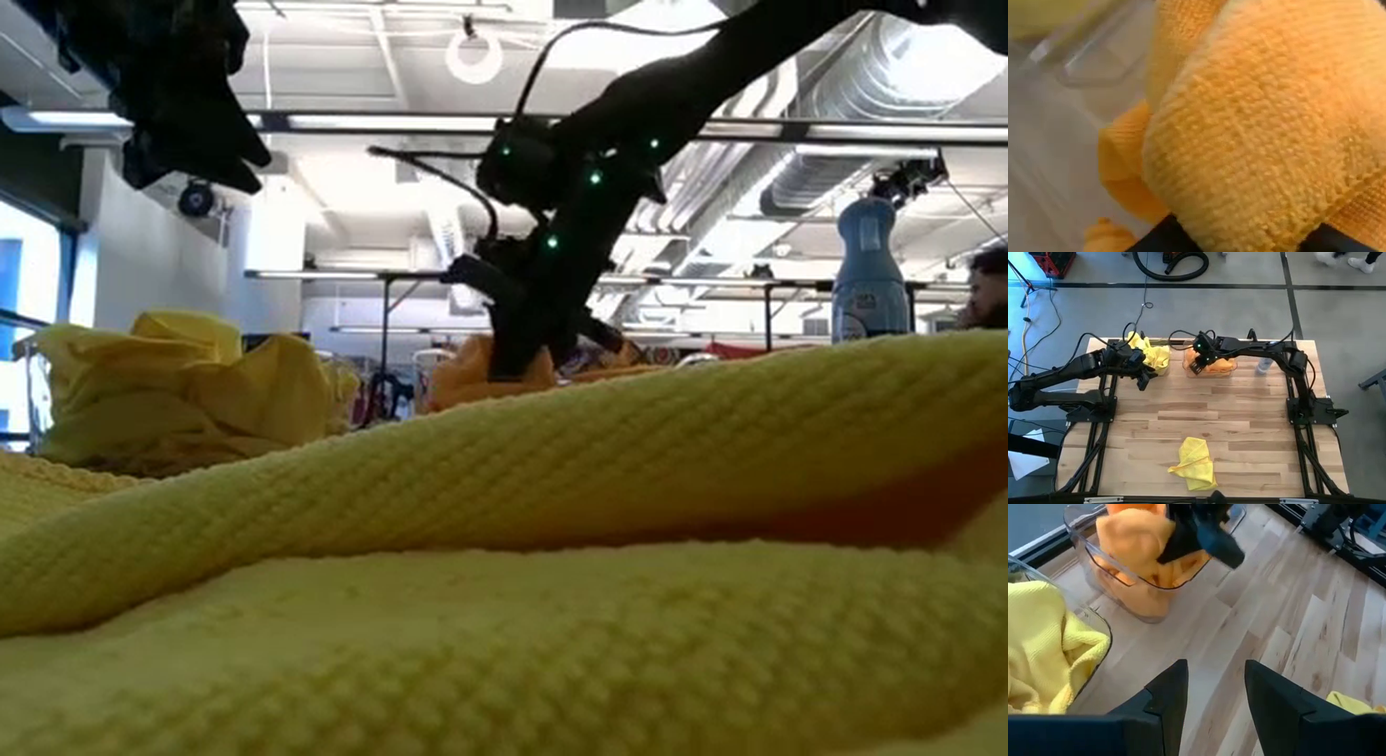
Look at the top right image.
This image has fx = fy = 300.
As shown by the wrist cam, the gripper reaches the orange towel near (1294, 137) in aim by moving up.
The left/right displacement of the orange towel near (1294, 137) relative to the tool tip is one centimetre right.
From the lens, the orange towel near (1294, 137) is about seven centimetres away.
